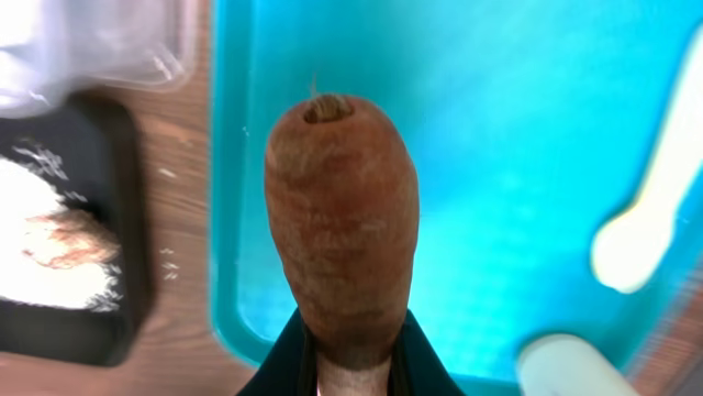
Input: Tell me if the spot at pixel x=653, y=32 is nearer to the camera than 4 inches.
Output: No
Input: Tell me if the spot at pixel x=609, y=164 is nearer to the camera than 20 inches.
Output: Yes
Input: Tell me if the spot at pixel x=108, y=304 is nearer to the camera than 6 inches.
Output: No
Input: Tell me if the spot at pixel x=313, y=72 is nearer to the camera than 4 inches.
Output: No
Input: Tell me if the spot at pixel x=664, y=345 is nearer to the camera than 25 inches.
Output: Yes
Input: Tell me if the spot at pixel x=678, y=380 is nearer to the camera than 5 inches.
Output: No
